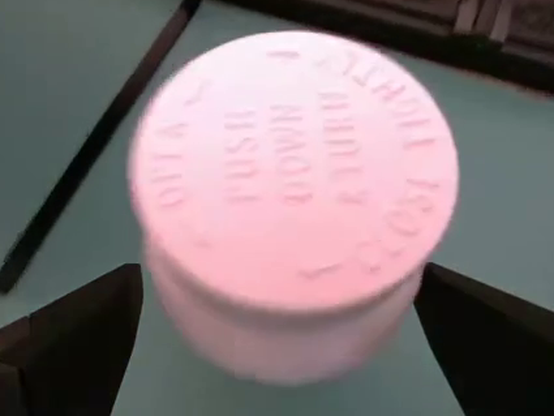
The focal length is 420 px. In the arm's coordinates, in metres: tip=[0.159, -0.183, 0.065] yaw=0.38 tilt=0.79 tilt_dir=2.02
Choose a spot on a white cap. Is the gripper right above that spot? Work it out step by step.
White cap: at (293, 205)
Going straight down, the gripper lands at: (277, 277)
Gap right in the picture ≈ 0.002 m
Gap up in the picture ≈ -0.001 m
Picture right, in the arm's axes = (cos(yaw), sin(yaw)) = (cos(0.38), sin(0.38)) = (0.929, 0.371)
Picture up, in the arm's axes = (-sin(yaw), cos(yaw)) = (-0.371, 0.929)
Move = gap right × picture right + gap up × picture up = 0.002 × (0.929, 0.371) + (-0.001) × (-0.371, 0.929) = (0.002, 0.000) m
New position = tip + move = (0.159, -0.183) + (0.002, 0.000) = (0.161, -0.183) m
Length of the move = √(0.002² + 0.000²) = 0.002 m
Lined up (within 0.02 m)? 0.002 < 0.02, so yes
